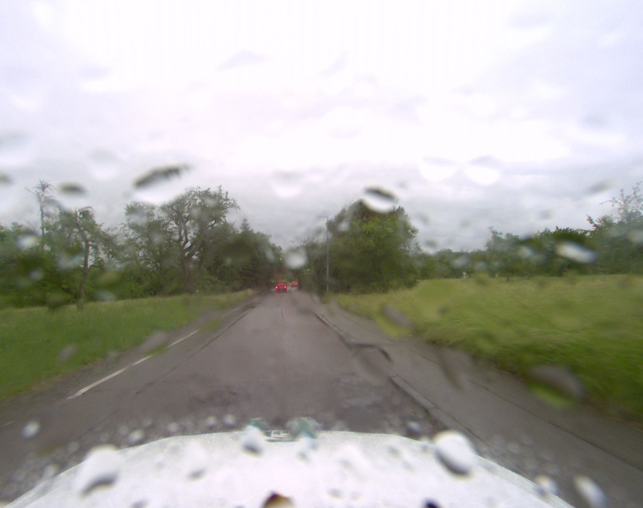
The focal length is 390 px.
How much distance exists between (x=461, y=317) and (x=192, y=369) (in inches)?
219

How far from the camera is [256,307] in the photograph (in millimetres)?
27100

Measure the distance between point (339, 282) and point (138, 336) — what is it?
86.1 feet

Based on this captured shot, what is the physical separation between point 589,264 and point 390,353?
2817 inches

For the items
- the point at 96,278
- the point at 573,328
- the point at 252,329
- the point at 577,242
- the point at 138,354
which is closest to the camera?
the point at 573,328

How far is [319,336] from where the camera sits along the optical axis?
1153cm

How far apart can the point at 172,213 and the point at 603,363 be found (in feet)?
110

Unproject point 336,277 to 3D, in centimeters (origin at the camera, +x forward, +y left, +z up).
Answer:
(3667, -124, -223)

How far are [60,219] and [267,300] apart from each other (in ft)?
67.6

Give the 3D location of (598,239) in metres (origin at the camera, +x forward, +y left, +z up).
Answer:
(33.51, -21.53, 1.01)

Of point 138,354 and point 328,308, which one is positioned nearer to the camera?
point 138,354

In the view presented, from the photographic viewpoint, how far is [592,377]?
475 centimetres

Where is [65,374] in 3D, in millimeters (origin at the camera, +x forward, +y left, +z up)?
(6539, 4760, -2203)

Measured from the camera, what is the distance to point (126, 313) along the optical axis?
15155 mm

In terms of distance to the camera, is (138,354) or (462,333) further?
(138,354)

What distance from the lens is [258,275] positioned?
62006mm

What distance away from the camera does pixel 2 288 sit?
46.3 metres

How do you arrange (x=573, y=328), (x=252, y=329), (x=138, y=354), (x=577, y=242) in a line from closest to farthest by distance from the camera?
1. (x=573, y=328)
2. (x=138, y=354)
3. (x=252, y=329)
4. (x=577, y=242)

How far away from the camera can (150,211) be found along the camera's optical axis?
32.8m

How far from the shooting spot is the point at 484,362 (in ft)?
22.6

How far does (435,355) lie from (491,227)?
61.4 m

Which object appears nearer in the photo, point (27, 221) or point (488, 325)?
point (488, 325)

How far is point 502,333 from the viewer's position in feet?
20.0
